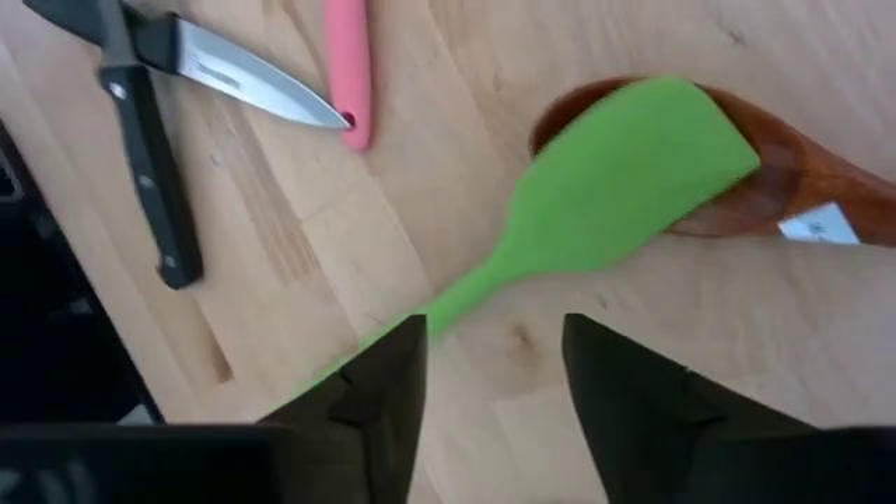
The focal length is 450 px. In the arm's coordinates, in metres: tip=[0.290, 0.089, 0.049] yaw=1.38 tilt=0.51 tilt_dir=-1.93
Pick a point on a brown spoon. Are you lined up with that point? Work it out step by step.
Brown spoon: at (805, 167)
Going straight down, the gripper lands at: (554, 274)
Error right in the image ≈ 0.061 m
Error up in the image ≈ 0.038 m
Image right, in the arm's axes = (cos(yaw), sin(yaw)) = (cos(1.38), sin(1.38)) = (0.190, 0.982)
Image up, in the arm's axes = (-sin(yaw), cos(yaw)) = (-0.982, 0.190)
Move = error right × image right + error up × image up = 0.061 × (0.190, 0.982) + 0.038 × (-0.982, 0.190) = (-0.026, 0.067) m
Goal = tip + move = (0.290, 0.089) + (-0.026, 0.067) = (0.264, 0.156) m
Distance to move = √((-0.026)² + 0.067²) = 0.072 m
Lined up (within 0.02 m)? 0.072 ≥ 0.02, so no
